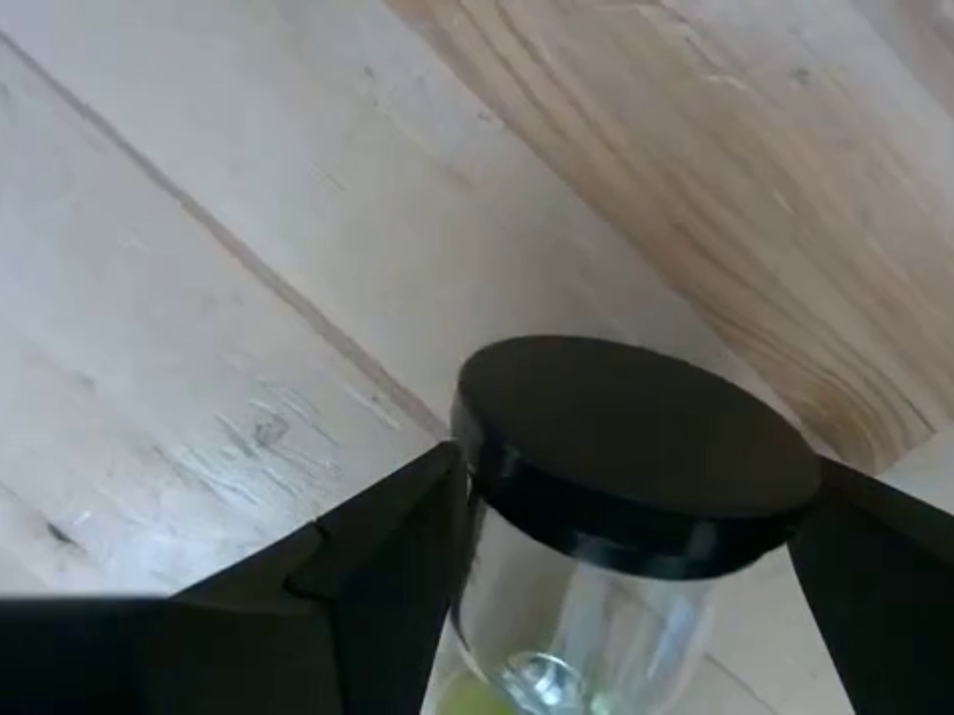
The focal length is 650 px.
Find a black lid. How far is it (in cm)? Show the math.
Location: (638, 463)
Edges: (455, 405), (800, 513)
Size in the image = √((800 - 455)² + (513 - 405)²) = 362 px
Actual size ≈ 4.6 cm
Depth = focal length × actual size / size in the image = 650 × 4.6 / 362 = 8.3 cm
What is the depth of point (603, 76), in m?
0.092
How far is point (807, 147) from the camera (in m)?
0.092
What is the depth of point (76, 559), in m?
0.131
